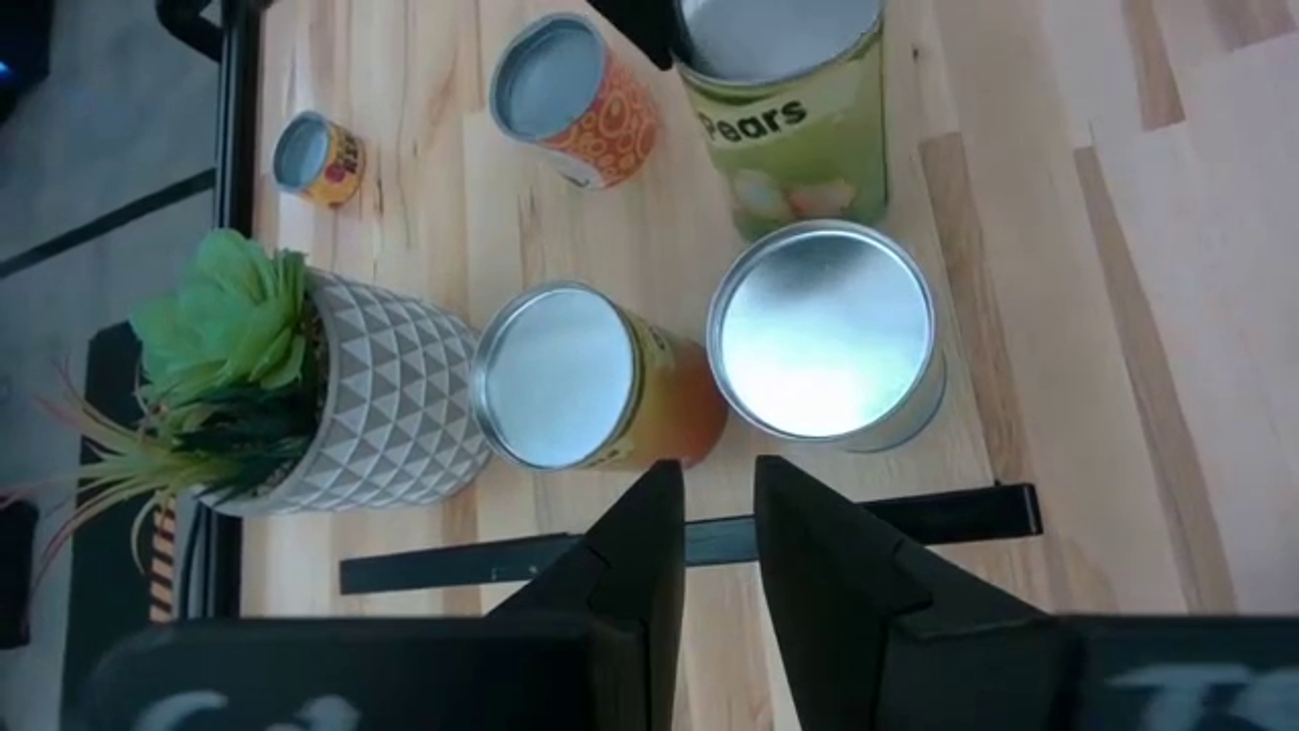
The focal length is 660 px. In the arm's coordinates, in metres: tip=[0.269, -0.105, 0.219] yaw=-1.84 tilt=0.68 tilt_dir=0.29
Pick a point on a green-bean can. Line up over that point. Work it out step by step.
Green-bean can: at (579, 380)
Spot straight below the gripper: (867, 503)
Error right in the picture: about -0.080 m
Error up in the picture: about 0.041 m
Picture right, in the arm's axes = (cos(yaw), sin(yaw)) = (cos(-1.84), sin(-1.84)) = (-0.266, -0.964)
Picture up, in the arm's axes = (-sin(yaw), cos(yaw)) = (0.964, -0.266)
Move = error right * picture right + error up * picture up = -0.080 * (-0.266, -0.964) + 0.041 * (0.964, -0.266) = (0.061, 0.066) m
New position = tip + move = (0.269, -0.105) + (0.061, 0.066) = (0.330, -0.039) m
Distance to move = sqrt(0.061^2 + 0.066^2) = 0.090 m
Already lined up (within 0.02 m)? 0.090 >= 0.02, so no
